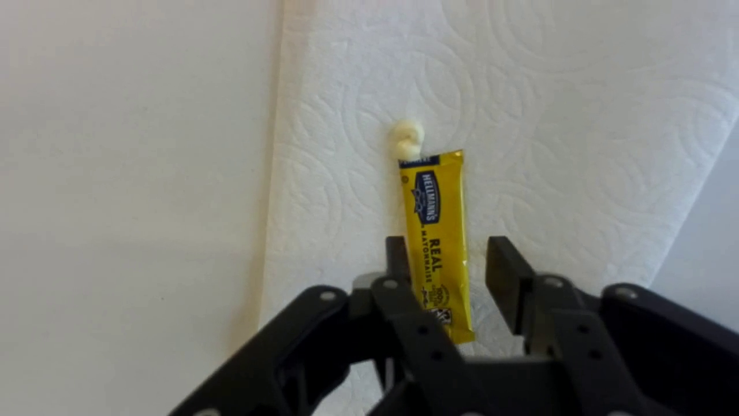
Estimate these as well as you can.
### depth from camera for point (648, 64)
Maybe 6.2 in.

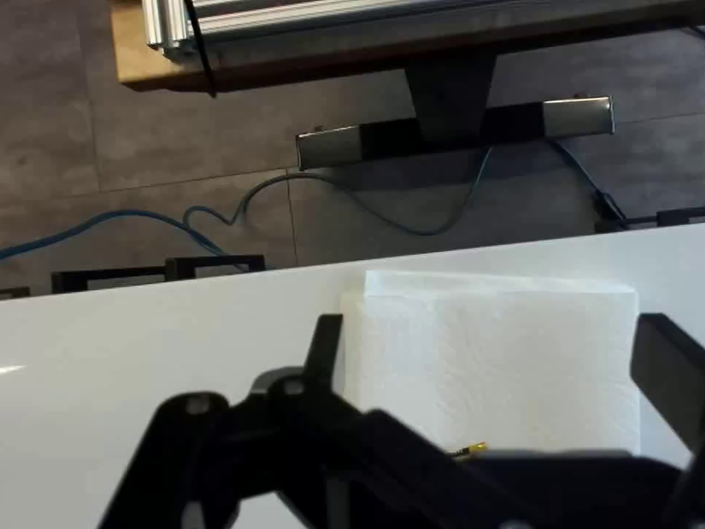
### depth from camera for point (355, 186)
Maybe 48.2 in.

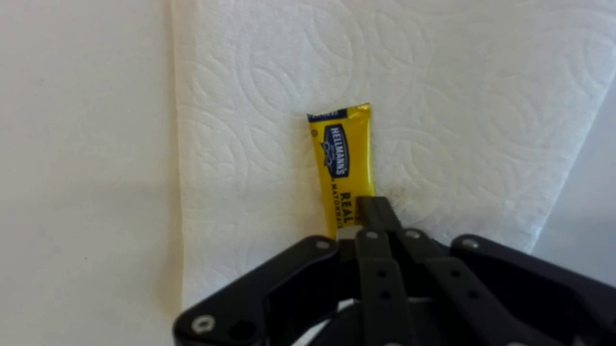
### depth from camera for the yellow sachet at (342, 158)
Maybe 6.5 in.

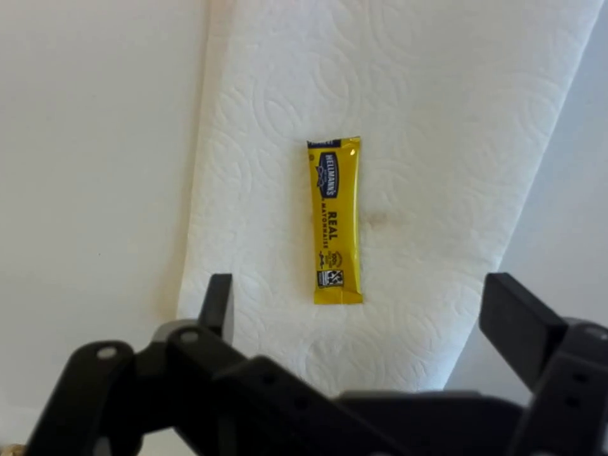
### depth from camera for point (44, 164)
Maybe 11.0 in.

